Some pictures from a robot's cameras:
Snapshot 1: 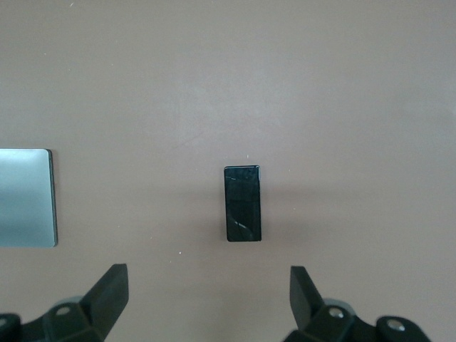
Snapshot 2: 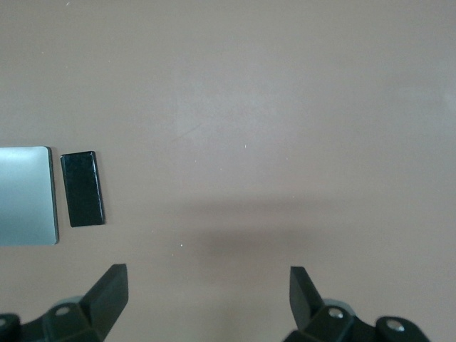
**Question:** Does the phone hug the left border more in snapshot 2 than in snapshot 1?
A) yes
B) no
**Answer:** A) yes

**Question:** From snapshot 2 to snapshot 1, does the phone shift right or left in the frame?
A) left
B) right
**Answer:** B) right

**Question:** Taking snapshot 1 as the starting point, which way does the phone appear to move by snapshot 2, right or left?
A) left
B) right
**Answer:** A) left

